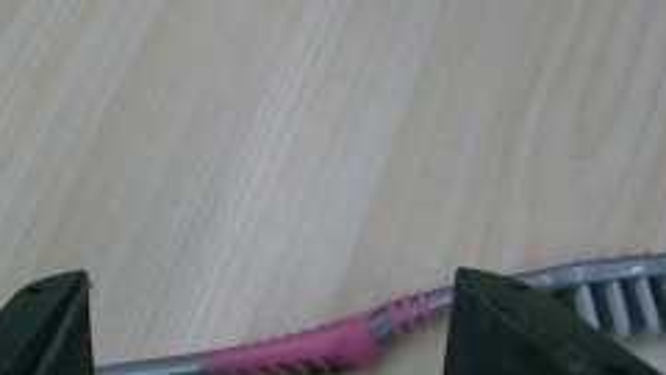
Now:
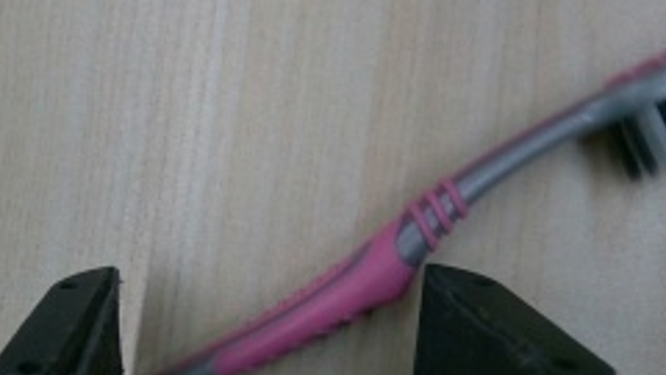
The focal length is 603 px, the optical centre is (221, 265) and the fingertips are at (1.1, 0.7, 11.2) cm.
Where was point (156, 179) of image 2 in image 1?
[198, 237]
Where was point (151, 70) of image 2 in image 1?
[214, 165]
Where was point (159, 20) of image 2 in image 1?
[228, 132]
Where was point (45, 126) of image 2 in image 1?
[130, 186]
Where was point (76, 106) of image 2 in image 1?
[155, 177]
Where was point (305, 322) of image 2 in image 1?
[290, 349]
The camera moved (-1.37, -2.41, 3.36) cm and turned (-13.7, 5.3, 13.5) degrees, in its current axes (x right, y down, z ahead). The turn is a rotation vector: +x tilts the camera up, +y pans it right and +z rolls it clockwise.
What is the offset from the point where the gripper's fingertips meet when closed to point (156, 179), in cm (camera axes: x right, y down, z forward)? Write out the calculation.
Match in image 1: (198, 237)
Lens distortion: small
Corrected for the turn = (198, 237) rotated by (13.7, -5.3, -13.5) degrees = (116, 102)
Shift in y = 102 − 179 = -77 px
Pixels from centre = 102 − 265 = -163 px
Depth = (focal length × move down − pixels from centre × move ahead) ÷ shift = (603 × (-2.41) − (-163) × 3.36) ÷ (-77) = (-1453.23 − (-547.68)) ÷ (-77) = -905.55 ÷ (-77) = 11.8 cm
Right of the camera = (x − centre x) × depth ÷ focal length = (156 − 221) × 11.8 ÷ 603 = -1.3 cm
Down from the camera = (y − centre y) × depth ÷ focal length = (179 − 265) × 11.8 ÷ 603 = -1.7 cm
Offset = (right, down, depth) − fingertips = (-1.3, -1.7, 11.8) − (1.1, 0.7, 11.2) = (-2.4, -2.4, 0.6) cm
If I closed now, would that point be between the fingertips? no
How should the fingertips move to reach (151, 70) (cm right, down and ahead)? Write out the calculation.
Match in image 1: (214, 165)
Lens distortion: small
Corrected for the turn = (214, 165) rotated by (13.7, -5.3, -13.5) degrees = (113, 19)
Shift in y = 19 − 70 = -51 px
Pixels from centre = 19 − 265 = -246 px
Depth = (focal length × move down − pixels from centre × move ahead) ÷ shift = (603 × (-2.41) − (-246) × 3.36) ÷ (-51) = (-1453.23 − (-826.56)) ÷ (-51) = -626.67 ÷ (-51) = 12.3 cm
Right of the camera = (x − centre x) × depth ÷ focal length = (151 − 221) × 12.3 ÷ 603 = -1.4 cm
Down from the camera = (y − centre y) × depth ÷ focal length = (70 − 265) × 12.3 ÷ 603 = -4.0 cm
Offset = (right, down, depth) − fingertips = (-1.4, -4.0, 12.3) − (1.1, 0.7, 11.2) = (-2.5, -4.7, 1.1) cm
If I closed now, would that point be between the fingertips? no
